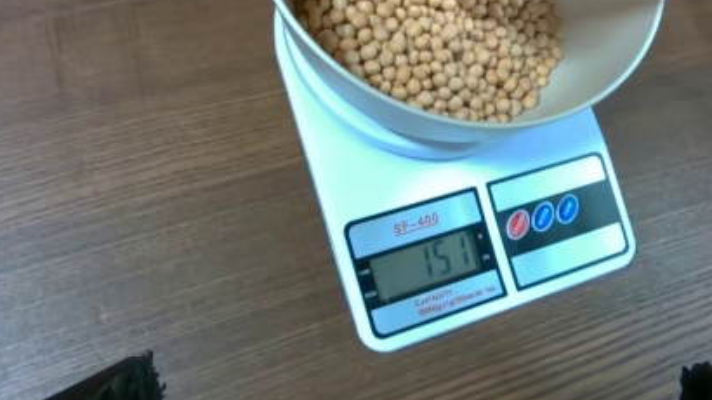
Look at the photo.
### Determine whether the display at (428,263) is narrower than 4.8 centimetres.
Yep.

